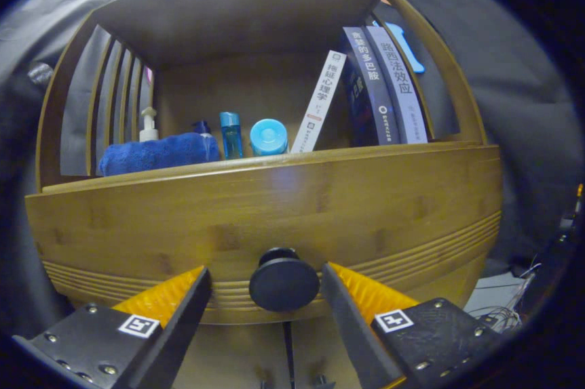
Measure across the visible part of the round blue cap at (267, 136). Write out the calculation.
True size ≈ 3.1 cm
Edges: (250, 138), (287, 135)
Size in the image = √((287 − 250)² + (138 − 135)²) = 37 px
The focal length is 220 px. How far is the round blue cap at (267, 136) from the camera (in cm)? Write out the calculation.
Depth = focal length × true size / size in the image = 220 × 3.1 / 37 = 18.4 cm
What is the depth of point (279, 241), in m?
0.16
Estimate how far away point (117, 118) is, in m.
0.35
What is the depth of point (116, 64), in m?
0.32
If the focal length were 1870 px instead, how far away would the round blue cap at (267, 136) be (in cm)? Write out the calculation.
Depth = focal length × true size / size in the image = 1870 × 3.1 / 37 = 156.7 cm
